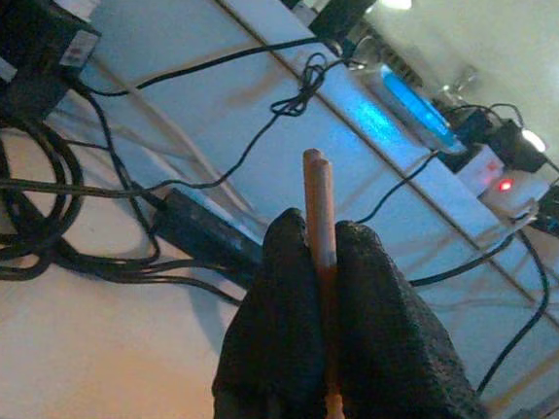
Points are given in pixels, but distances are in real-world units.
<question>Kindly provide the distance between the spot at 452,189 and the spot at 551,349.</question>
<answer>30.0 centimeters</answer>
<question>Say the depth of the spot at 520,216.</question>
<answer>46.1 centimeters</answer>
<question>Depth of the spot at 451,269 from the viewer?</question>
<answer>48.6 centimeters</answer>
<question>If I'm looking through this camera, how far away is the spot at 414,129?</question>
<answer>40.5 centimeters</answer>
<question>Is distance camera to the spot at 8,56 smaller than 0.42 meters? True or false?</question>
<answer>true</answer>
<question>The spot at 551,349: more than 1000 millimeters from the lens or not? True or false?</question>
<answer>false</answer>
